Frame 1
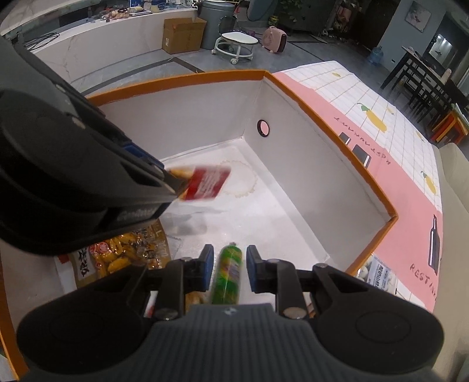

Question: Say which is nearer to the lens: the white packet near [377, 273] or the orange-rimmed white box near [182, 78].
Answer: The orange-rimmed white box.

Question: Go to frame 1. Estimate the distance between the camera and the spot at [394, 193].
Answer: 13.5 in.

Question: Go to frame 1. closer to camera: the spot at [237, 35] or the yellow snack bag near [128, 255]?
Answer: The yellow snack bag near [128, 255].

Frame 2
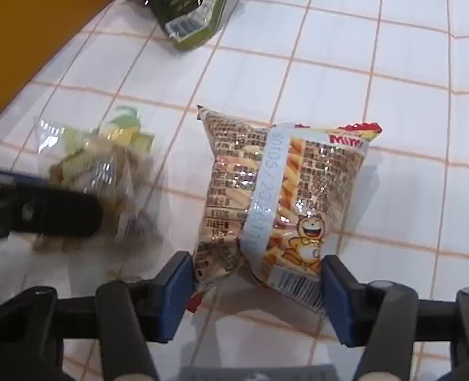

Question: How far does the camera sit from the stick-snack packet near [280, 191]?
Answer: 5.3 in.

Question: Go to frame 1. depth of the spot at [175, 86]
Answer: 7.1 in.

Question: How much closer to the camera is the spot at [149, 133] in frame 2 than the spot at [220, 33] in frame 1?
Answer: 39.6 in.

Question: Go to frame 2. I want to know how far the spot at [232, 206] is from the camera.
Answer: 5.4 in.

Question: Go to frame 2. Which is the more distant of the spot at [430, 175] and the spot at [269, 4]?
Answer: The spot at [269, 4].

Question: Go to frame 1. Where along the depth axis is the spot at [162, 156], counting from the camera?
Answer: 10.0 in.

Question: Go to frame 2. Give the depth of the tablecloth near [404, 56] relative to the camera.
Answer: 8.9 in.

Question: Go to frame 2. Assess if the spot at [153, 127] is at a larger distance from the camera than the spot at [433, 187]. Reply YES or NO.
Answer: YES.

